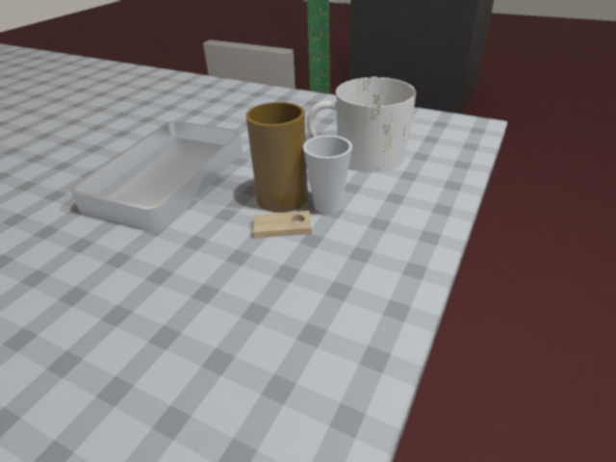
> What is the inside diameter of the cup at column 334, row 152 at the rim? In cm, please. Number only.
4.6
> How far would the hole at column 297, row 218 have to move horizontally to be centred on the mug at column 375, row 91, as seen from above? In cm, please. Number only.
18.1
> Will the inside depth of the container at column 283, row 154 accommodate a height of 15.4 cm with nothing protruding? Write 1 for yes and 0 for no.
0
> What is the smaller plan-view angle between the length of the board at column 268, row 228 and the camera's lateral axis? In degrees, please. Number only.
5
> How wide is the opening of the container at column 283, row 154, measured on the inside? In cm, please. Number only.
5.6
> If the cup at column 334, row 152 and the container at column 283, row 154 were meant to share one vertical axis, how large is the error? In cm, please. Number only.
5.8
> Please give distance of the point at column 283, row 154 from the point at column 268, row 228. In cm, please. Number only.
8.0
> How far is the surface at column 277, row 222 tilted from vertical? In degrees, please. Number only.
90
